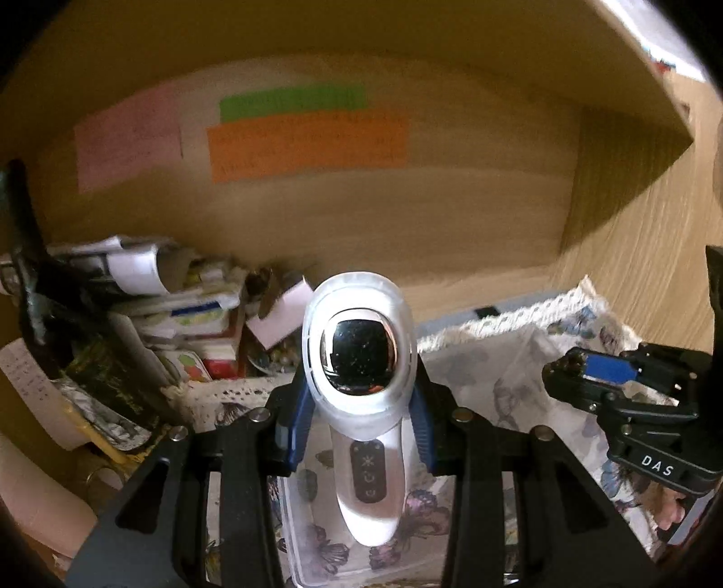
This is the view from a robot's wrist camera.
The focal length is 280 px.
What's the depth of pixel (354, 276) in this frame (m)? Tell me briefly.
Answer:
In this image, the depth of pixel (354, 276) is roughly 0.097 metres.
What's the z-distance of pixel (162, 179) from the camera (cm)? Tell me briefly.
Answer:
In camera coordinates, pixel (162, 179) has a depth of 21.5 centimetres.
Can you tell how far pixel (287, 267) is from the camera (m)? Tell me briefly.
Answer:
The range from the camera to pixel (287, 267) is 0.309 metres.
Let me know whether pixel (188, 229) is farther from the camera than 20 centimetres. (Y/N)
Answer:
Y
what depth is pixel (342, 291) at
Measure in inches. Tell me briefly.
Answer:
Relative to the camera, pixel (342, 291) sits at a depth of 3.7 inches.
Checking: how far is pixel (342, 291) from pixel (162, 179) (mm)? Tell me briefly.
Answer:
The 3D distance between pixel (342, 291) and pixel (162, 179) comes to 260 millimetres.
